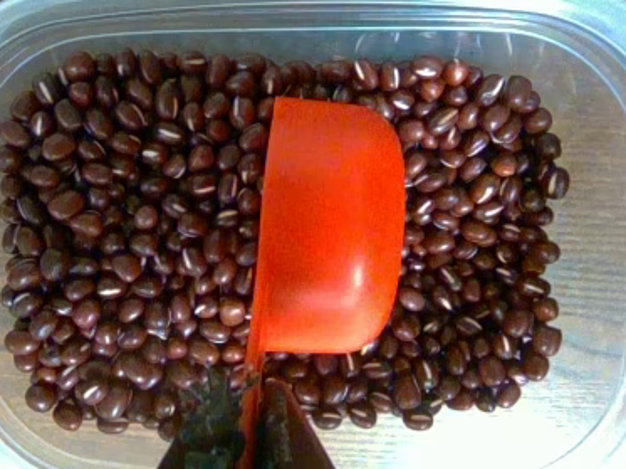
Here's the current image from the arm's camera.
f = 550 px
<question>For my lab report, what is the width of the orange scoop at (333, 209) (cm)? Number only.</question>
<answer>2.9</answer>
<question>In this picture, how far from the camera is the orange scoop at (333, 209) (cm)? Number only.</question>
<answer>10.7</answer>
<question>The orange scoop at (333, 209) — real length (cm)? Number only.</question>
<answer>5.2</answer>
